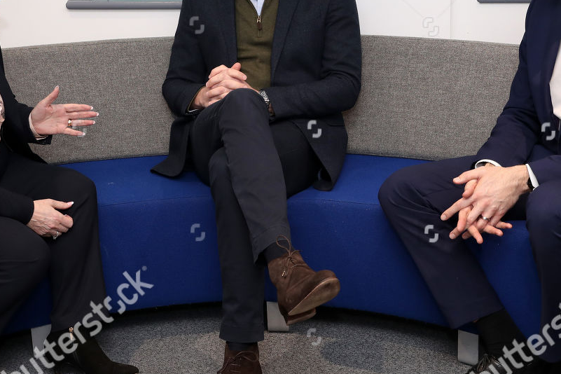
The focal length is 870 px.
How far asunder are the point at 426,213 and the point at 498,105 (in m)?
0.63

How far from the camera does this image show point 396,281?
2.69 metres

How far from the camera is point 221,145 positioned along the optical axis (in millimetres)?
2672

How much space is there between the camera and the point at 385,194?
2.54 metres

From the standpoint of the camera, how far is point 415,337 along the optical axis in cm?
282

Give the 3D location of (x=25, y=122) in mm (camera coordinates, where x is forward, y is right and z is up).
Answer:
(2743, -799, 204)

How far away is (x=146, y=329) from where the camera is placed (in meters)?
2.94

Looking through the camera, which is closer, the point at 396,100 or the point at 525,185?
the point at 525,185

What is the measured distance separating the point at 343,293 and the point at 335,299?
0.13 feet

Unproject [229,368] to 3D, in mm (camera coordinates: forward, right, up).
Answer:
(2419, -139, -494)

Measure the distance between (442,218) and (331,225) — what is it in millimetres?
410

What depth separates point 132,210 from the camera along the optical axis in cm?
275

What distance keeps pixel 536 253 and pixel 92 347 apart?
4.34ft

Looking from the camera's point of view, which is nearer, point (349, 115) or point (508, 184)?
point (508, 184)

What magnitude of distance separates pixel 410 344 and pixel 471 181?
68 cm

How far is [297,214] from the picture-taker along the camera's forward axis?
2.71 m

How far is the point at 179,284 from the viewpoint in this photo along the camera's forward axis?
2.86 m

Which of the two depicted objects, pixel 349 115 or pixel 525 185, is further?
pixel 349 115

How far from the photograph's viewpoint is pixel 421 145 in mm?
3054

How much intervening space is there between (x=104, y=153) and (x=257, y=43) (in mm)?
715

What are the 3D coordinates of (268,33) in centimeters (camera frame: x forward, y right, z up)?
(297, -4, 53)
